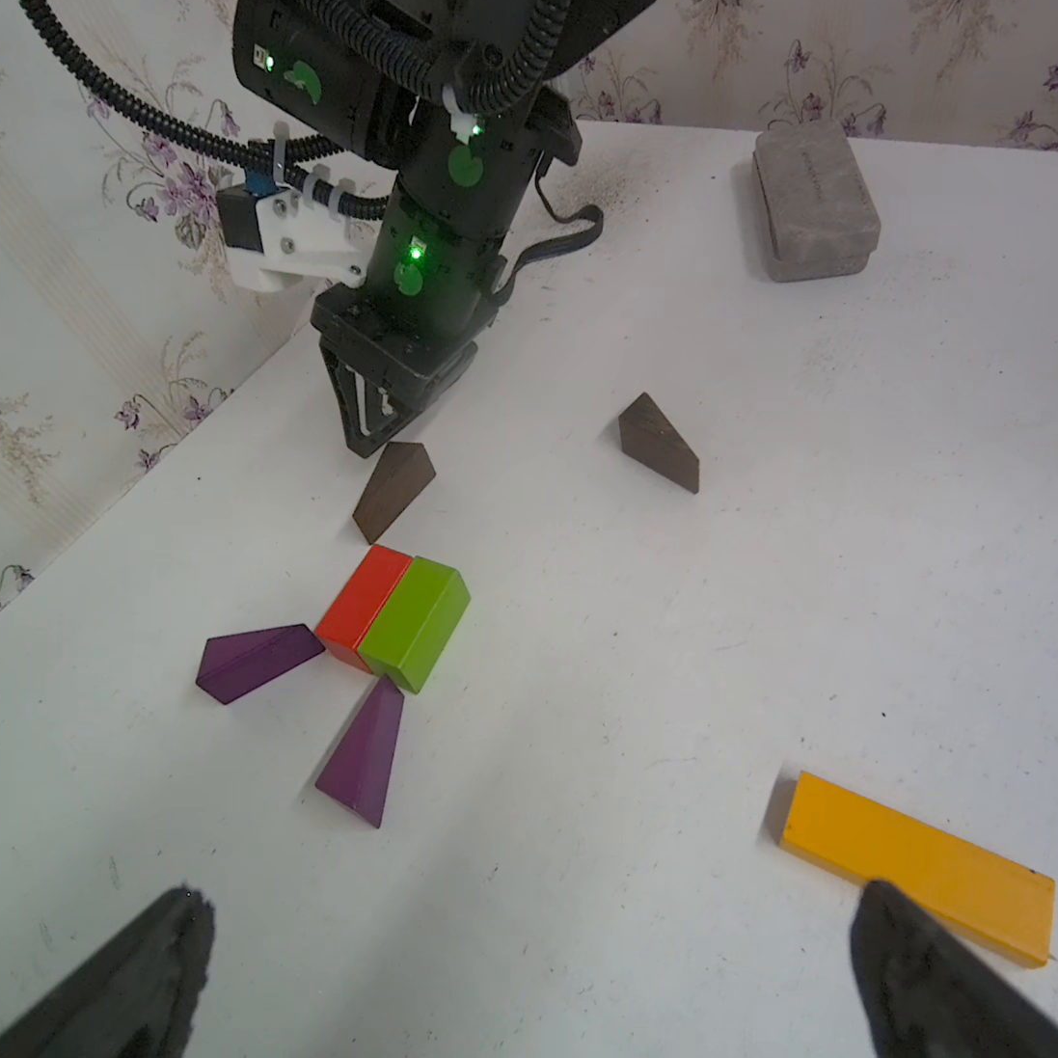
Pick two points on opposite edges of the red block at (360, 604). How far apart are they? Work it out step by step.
True size ≈ 6.3 cm
Edge pixels: (341, 659), (381, 547)
Size in the image = sqrt((381 - 341)^2 + (659 - 547)^2) = 119 px
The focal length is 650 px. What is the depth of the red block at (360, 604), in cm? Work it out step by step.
Depth = focal length * true size / size in the image = 650 * 6.3 / 119 = 34.4 cm
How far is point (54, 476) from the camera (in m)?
0.487
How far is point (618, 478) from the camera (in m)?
0.407
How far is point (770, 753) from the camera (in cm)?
29.6
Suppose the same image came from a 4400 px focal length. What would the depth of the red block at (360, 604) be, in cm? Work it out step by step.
Depth = focal length * true size / size in the image = 4400 * 6.3 / 119 = 232.9 cm
